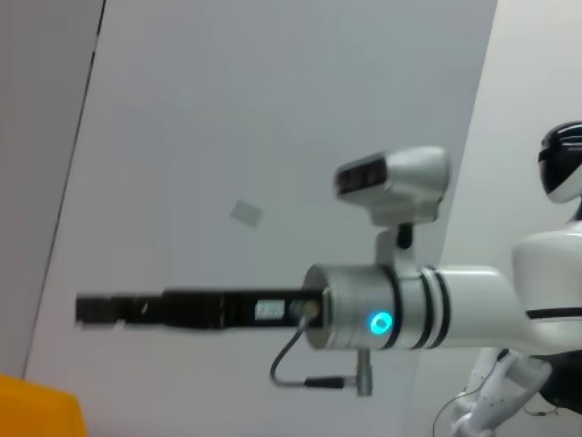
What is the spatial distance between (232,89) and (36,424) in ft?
1.44

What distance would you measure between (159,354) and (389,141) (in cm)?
32.5

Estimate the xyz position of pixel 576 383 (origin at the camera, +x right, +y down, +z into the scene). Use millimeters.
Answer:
(658, 382, 1887)

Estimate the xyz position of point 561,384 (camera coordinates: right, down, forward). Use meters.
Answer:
(0.626, 0.387, 1.890)

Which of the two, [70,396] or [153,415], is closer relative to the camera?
[70,396]

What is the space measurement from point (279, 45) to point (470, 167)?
71.82 inches

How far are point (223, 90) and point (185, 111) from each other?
0.05 metres

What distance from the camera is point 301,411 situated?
2.677 ft

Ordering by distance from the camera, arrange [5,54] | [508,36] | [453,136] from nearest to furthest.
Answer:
1. [5,54]
2. [453,136]
3. [508,36]

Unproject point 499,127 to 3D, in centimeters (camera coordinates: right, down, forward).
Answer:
(65.6, -28.7, 256.5)

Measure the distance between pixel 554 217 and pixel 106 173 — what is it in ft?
6.47

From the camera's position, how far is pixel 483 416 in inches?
73.10

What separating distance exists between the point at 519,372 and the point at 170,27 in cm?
128.4

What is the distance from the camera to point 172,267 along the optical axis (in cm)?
83.8

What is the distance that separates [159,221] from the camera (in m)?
0.84

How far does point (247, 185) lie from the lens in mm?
835

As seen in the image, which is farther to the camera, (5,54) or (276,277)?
(276,277)

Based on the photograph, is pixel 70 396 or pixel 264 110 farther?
pixel 264 110

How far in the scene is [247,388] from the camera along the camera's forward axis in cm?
82.3

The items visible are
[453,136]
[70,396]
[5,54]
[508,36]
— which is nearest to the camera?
[70,396]

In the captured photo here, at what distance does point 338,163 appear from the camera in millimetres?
828

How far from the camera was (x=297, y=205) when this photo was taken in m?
0.83

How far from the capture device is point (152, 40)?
0.85 meters
